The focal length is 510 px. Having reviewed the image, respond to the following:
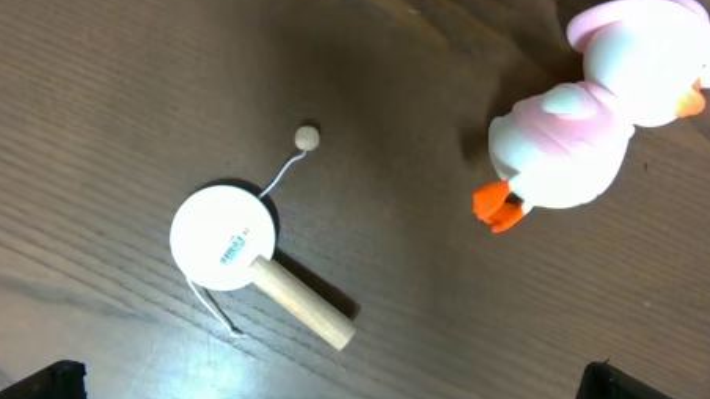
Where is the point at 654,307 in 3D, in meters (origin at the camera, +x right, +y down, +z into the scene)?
(0.156, 0.056, 0.273)

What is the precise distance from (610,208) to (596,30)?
9.0cm

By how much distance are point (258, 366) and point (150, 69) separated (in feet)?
0.515

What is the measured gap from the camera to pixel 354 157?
0.838 feet

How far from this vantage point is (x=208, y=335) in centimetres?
25.1

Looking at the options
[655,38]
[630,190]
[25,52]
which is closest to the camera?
[655,38]

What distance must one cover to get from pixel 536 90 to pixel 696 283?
0.435ft

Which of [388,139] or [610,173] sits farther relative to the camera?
[388,139]

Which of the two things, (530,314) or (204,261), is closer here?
(204,261)

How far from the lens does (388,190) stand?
0.258 metres

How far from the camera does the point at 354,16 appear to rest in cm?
25.3

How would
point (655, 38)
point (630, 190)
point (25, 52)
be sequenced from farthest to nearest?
point (630, 190)
point (25, 52)
point (655, 38)

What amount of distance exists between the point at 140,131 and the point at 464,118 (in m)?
0.160

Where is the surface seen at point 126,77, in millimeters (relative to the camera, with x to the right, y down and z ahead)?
(-112, -59, 243)

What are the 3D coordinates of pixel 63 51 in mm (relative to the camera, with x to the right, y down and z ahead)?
(-142, -72, 240)

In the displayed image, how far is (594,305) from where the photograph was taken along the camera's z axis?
270mm

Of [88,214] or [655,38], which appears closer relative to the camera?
[655,38]

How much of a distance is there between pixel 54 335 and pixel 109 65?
137mm

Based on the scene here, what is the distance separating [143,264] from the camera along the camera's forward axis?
9.71 inches

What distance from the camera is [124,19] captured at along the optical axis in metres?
0.242

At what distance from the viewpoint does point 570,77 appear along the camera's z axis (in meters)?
0.265

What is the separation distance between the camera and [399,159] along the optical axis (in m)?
0.258

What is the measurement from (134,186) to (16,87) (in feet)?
0.243
